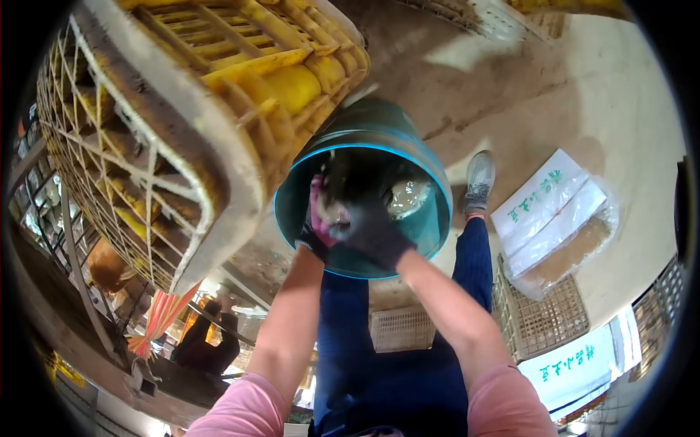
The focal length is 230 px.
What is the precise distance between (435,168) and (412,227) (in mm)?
224

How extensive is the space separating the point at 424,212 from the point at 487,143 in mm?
331

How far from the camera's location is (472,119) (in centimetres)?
53.1

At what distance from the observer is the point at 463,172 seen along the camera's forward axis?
65.0cm

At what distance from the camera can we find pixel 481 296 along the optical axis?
479mm

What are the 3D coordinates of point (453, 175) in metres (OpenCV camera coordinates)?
(0.338, -0.123, 0.672)

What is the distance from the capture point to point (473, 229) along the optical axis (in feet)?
1.991

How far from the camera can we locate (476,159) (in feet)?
1.974

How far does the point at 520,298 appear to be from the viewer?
65.2 cm

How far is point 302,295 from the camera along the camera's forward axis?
327mm

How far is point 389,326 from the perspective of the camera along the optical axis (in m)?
1.206

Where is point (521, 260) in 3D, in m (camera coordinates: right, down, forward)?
(0.496, 0.138, 0.502)

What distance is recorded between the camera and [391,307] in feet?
4.324

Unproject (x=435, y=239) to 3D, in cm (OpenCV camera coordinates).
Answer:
(16.1, 5.1, 39.9)
